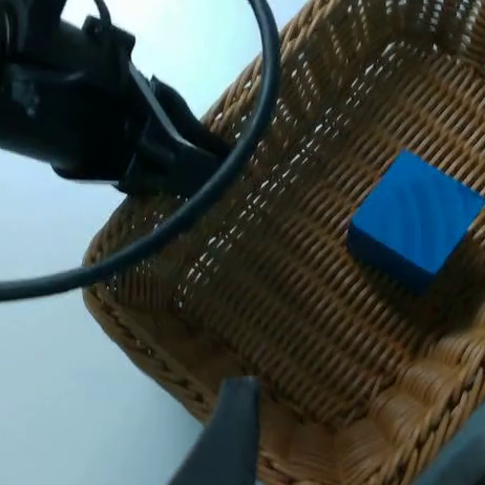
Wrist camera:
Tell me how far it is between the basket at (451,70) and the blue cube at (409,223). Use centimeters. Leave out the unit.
13.9
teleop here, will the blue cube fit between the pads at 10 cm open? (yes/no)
Yes.
